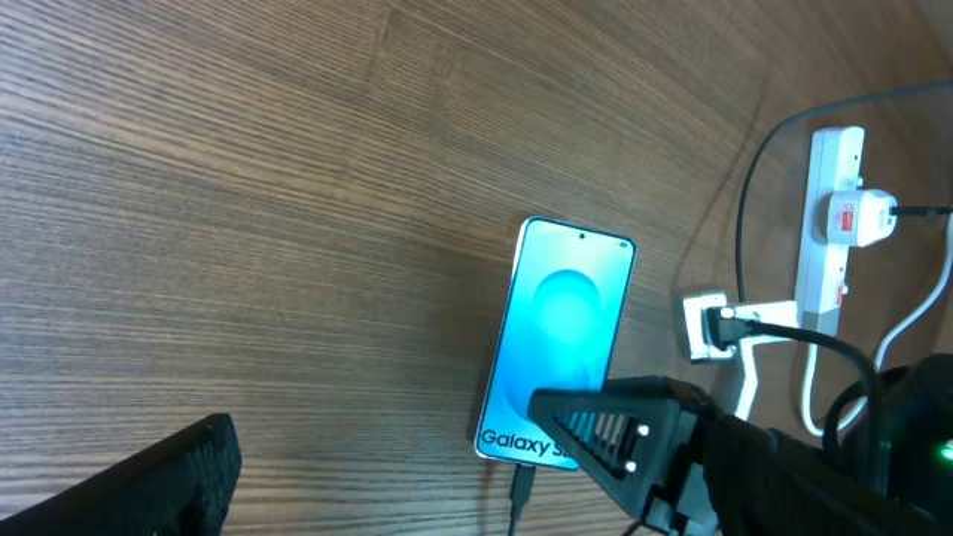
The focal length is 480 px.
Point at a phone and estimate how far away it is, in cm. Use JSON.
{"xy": [574, 261], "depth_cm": 29.9}
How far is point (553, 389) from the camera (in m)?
0.300
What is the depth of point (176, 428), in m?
0.206
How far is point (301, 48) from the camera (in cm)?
20.9
